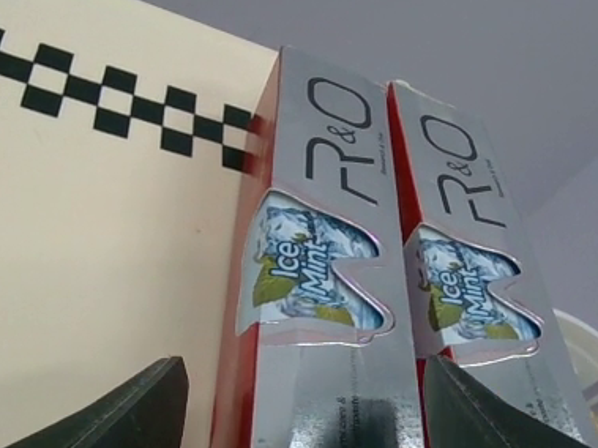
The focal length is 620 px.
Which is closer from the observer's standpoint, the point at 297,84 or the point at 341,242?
the point at 341,242

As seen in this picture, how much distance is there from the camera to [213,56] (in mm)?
288

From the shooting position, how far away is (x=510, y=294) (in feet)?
0.653

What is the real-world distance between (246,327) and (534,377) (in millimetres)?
88

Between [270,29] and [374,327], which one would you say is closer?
[374,327]

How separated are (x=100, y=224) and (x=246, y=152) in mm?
71

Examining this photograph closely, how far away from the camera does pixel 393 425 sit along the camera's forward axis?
0.482 ft

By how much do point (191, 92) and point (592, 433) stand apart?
19.9 cm

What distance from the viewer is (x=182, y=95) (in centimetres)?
26.4

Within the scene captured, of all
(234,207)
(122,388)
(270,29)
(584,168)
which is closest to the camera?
(122,388)

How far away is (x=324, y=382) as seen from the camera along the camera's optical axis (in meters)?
0.147

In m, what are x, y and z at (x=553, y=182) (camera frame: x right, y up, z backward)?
(0.355, 0.058, -0.858)

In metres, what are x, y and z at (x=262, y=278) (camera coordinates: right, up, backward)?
(-0.009, -0.015, -0.164)

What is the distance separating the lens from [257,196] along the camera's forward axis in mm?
197

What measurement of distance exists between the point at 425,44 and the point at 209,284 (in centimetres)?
43.7

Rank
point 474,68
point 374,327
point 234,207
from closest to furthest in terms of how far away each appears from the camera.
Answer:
point 374,327, point 234,207, point 474,68

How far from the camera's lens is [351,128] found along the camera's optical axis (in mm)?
223

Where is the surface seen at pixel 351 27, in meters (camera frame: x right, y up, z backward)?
(0.044, 0.163, -0.534)

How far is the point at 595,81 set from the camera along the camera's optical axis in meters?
0.696

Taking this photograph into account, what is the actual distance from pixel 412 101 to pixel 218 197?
0.298 ft

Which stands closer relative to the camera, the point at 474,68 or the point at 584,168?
the point at 474,68

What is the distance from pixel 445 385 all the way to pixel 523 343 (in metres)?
0.081

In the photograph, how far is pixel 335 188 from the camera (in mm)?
197
